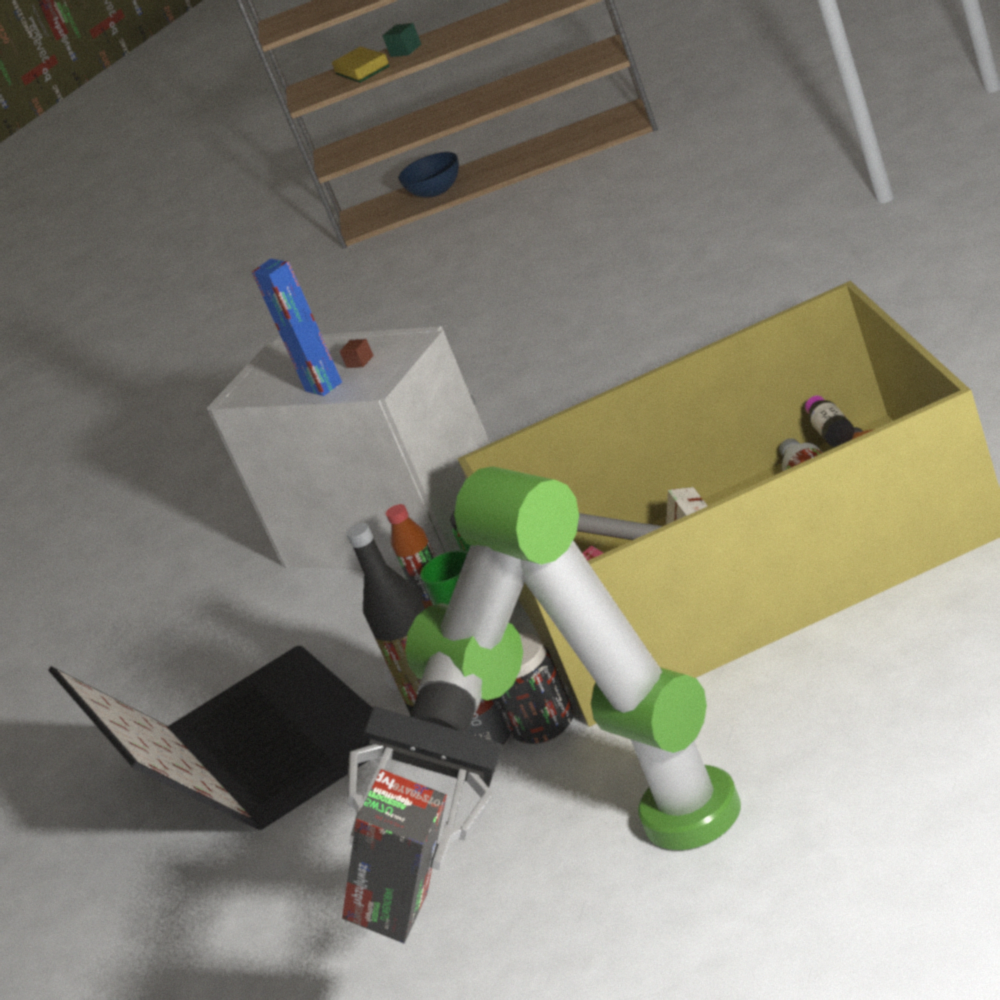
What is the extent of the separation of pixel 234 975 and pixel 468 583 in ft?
2.062

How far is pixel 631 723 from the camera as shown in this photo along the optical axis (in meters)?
2.681

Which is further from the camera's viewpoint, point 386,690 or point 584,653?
point 386,690

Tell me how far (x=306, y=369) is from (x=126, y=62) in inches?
117.49

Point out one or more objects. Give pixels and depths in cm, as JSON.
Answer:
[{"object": "bottle", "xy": [829, 421], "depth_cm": 324.2}]

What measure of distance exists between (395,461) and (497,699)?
501 millimetres

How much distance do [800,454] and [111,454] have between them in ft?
4.706

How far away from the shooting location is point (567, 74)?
14.892 ft

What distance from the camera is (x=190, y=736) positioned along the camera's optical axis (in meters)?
3.311

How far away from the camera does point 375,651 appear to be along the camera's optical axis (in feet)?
10.995

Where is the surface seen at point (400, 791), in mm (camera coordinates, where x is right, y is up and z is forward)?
(-101, -296, 2415)

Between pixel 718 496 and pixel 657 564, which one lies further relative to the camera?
pixel 718 496

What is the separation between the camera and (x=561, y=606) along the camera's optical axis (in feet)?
8.433

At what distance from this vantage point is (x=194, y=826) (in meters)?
3.146

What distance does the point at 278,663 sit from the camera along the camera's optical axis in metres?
3.391

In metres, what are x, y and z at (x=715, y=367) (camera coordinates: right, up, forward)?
(0.299, 0.184, 3.297)

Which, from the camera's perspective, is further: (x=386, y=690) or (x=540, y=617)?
(x=386, y=690)

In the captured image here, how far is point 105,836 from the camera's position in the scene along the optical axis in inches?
125.95
